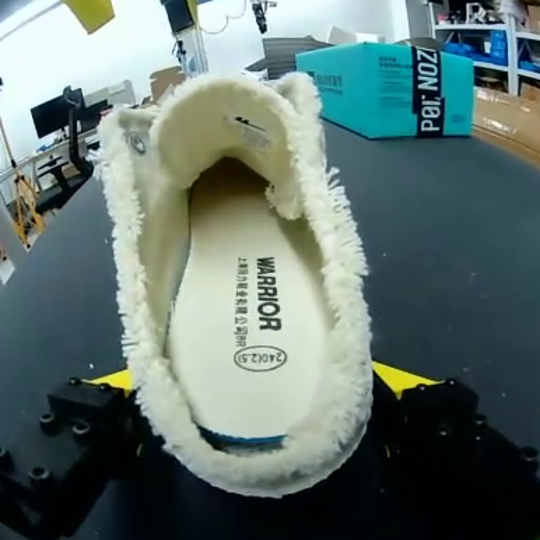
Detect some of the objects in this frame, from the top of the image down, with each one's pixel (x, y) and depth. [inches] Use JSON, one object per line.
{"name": "brown cardboard box", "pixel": [162, 81], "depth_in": 55.2}
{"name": "teal cardboard box", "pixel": [370, 90], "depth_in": 13.3}
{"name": "black computer monitor", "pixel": [51, 116], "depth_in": 88.8}
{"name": "black office chair", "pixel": [56, 196], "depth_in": 64.9}

